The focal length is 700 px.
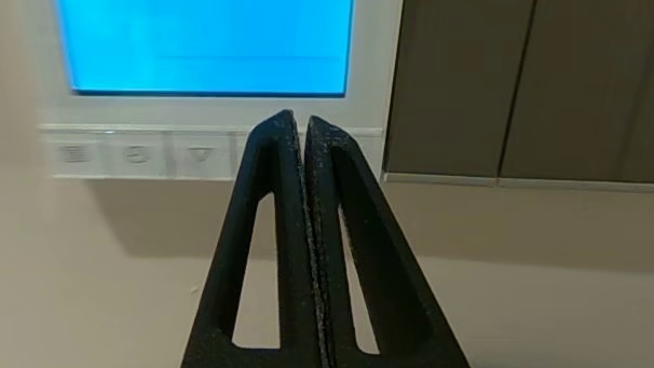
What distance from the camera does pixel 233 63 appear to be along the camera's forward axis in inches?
6.38

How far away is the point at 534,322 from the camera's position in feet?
0.809

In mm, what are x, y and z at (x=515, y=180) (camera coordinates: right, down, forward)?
(47, -1, 186)

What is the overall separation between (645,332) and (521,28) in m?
0.139

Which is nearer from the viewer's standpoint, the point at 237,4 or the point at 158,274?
the point at 237,4

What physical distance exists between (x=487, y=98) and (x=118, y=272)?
12.9cm

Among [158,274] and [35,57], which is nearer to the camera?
[35,57]

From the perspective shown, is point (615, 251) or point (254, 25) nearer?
point (254, 25)

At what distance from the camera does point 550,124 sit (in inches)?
6.94

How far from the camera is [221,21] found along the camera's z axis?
0.155 meters

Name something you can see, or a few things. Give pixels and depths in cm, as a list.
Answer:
- buttons [141, 152]: 17.5 cm

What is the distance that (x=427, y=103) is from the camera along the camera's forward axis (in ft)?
0.565

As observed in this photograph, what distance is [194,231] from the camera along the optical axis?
21.5cm

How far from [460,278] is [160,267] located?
3.80 inches

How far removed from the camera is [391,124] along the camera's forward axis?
175mm

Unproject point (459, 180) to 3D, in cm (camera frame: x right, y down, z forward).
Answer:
(3.3, -0.1, 18.6)

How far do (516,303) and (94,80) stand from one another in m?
0.154

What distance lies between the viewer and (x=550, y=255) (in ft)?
0.745
